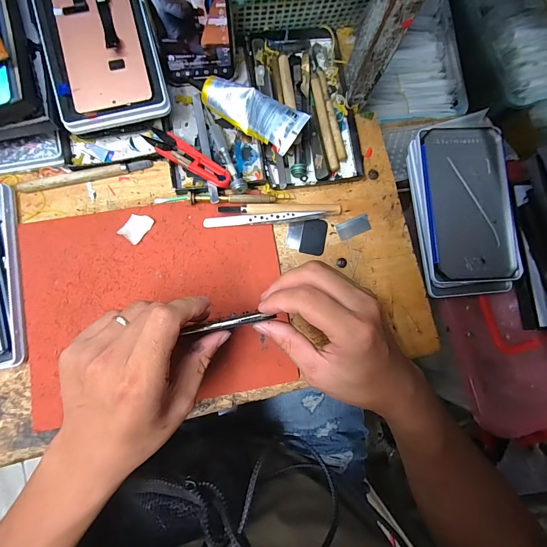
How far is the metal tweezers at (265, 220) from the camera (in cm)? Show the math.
Edge pixels: (203, 223), (328, 214)
True span across the view ≈ 13.2 cm
Span in pixels = √((328 − 203)² + (223 − 214)²) = 125 px
Focal length ≈ 320 px
Depth = focal length × true span / span in pixels = 320 × 13.2 / 125 = 33.8 cm
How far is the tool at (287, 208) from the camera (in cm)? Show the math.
Edge pixels: (218, 208), (341, 208)
True span across the view ≈ 13.1 cm
Span in pixels = 341 − 218 = 123 px
Depth = focal length × true span / span in pixels = 320 × 13.1 / 123 = 34.1 cm
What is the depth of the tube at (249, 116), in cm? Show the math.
Edge pixels: (204, 81), (297, 136)
True span across the view ≈ 10.9 cm
Span in pixels = √((297 − 204)² + (136 − 81)²) = 108 px
Depth = focal length × true span / span in pixels = 320 × 10.9 / 108 = 32.3 cm
